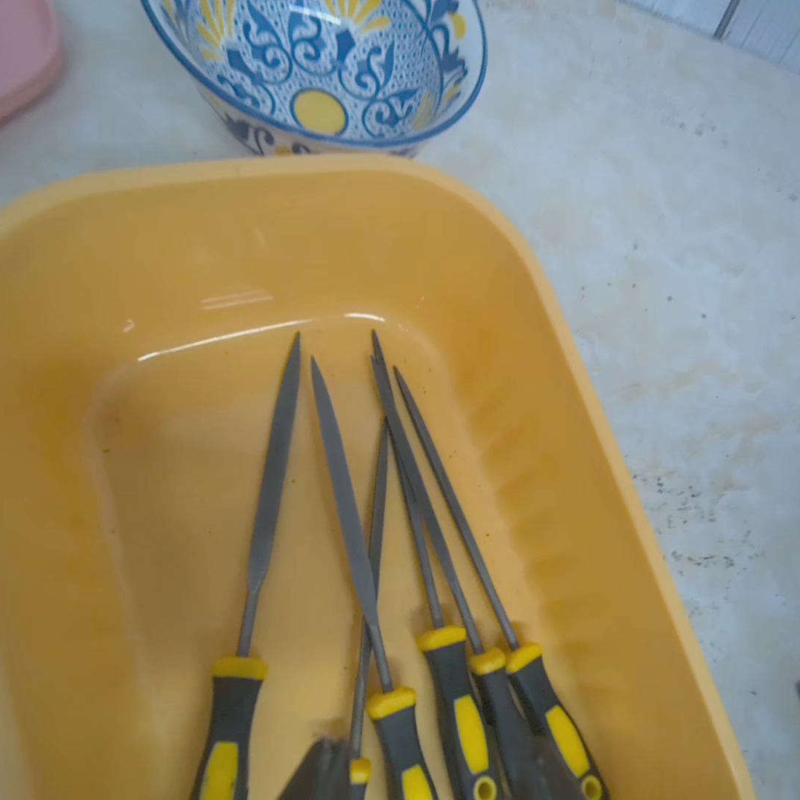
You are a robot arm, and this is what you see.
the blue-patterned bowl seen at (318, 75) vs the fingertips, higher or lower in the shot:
Higher.
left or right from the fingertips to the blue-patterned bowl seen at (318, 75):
Left.
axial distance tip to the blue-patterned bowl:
20.3 centimeters.
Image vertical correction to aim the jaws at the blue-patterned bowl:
Up.
